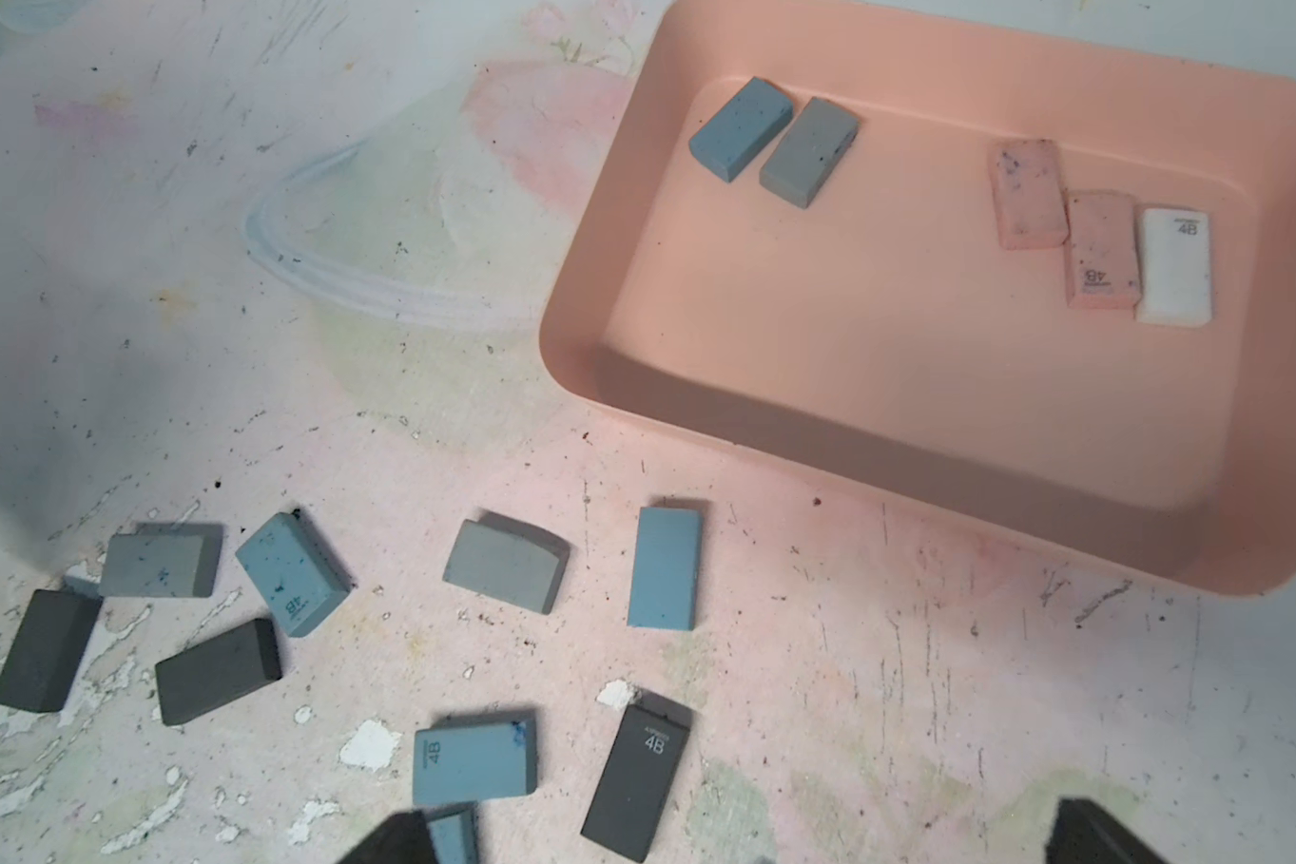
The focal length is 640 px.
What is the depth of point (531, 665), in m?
0.257
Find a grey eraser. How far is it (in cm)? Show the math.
Location: (822, 135)
Edges: (778, 196), (840, 106)
Apparent span = sqrt((840 - 778)^2 + (196 - 106)^2) = 109 px
Actual span: about 4.9 cm
Distance from the camera = focal length * actual span / apparent span = 640 * 4.9 / 109 = 28.8 cm
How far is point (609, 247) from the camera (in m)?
0.280
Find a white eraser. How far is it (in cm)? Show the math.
Location: (1176, 230)
Edges: (1173, 325), (1177, 209)
Apparent span = sqrt((1177 - 1173)^2 + (325 - 209)^2) = 116 px
Actual span: about 4.8 cm
Distance from the camera = focal length * actual span / apparent span = 640 * 4.8 / 116 = 26.5 cm
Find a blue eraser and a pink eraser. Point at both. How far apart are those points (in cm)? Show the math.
Blue eraser: pixel (758, 111), depth: about 30.1 cm
Pink eraser: pixel (1024, 163), depth: about 28.1 cm
Difference across the image: about 12.0 cm
Depth difference = 30.1 - 28.1 = 2.0 cm
Distance = sqrt(difference across the image^2 + depth difference^2) = sqrt(12.0^2 + 2.0^2) = 12.2 cm
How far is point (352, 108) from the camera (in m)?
0.340
